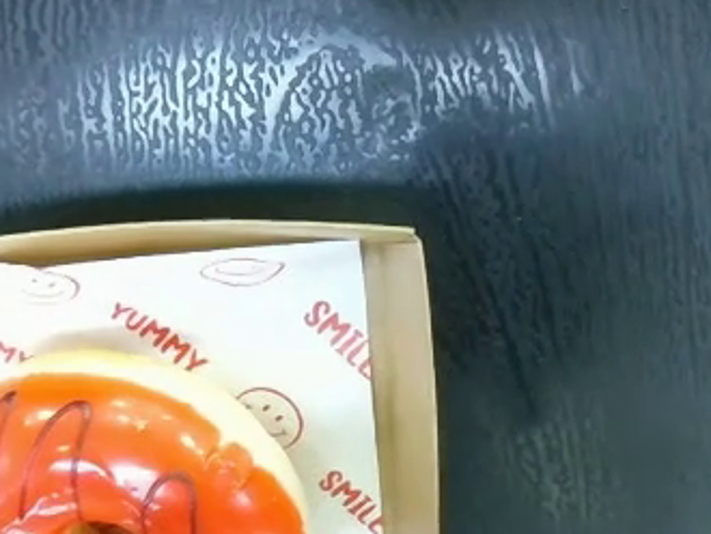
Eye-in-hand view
- Say which is more distant from the camera: the spot at 554,46 or the spot at 518,507.
- The spot at 518,507.
- Say which is more distant from the camera: the spot at 70,259 or the spot at 539,448.
- The spot at 539,448.
- Say which is more distant from the camera: the spot at 690,427 or the spot at 395,334.
- The spot at 690,427.
- What distance separates the spot at 556,201 from the camera (cm)?
- 17.0 cm.
- Next, the distance between the spot at 518,507 and the spot at 690,427. (Unit: cm)
- 4.9 cm.
